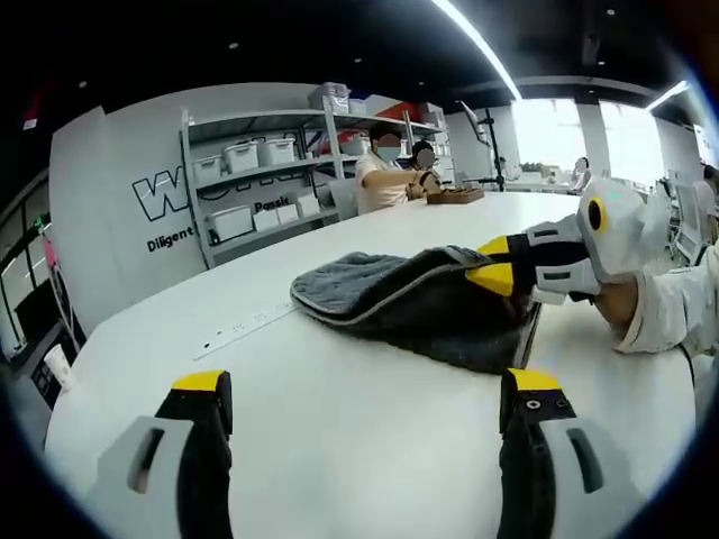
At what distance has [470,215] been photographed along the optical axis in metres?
0.82

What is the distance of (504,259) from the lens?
19.3cm

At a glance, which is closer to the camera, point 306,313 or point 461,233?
point 306,313

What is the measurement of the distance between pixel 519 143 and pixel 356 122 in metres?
4.30

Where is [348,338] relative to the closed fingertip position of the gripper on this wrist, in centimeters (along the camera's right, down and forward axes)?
(-1.5, 3.0, 14.7)

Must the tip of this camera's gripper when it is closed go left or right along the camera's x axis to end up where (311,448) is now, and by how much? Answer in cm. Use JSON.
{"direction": "left", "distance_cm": 3.7}

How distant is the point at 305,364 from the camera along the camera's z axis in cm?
23.7

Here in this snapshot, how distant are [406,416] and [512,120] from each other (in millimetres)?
6595

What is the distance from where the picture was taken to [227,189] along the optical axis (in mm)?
2147

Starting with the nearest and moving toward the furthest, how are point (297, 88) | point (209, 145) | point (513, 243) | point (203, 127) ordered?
1. point (513, 243)
2. point (203, 127)
3. point (209, 145)
4. point (297, 88)

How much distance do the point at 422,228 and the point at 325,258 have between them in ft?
1.09

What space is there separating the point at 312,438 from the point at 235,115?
7.600 ft

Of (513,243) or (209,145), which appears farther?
(209,145)

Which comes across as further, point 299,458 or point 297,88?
point 297,88

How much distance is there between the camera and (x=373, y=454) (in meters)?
0.13

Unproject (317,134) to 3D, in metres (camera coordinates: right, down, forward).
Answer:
(-0.630, -1.850, 2.814)

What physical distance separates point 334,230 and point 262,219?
4.645 feet

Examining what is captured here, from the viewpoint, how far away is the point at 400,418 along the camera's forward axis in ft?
0.52

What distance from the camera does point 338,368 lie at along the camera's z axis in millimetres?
225

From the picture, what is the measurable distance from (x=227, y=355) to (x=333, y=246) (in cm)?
48.8

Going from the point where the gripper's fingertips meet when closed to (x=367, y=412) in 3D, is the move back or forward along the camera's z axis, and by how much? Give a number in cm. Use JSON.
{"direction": "forward", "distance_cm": 4.3}

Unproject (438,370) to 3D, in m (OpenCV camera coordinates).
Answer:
(0.069, 0.092, 0.198)

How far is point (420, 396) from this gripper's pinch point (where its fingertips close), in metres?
0.09

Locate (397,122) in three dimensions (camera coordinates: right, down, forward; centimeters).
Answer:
(50.7, -224.0, 309.5)

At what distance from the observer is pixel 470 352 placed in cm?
19.8

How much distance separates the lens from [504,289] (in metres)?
0.18

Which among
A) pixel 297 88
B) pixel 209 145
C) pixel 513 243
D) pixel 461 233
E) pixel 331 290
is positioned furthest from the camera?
pixel 297 88
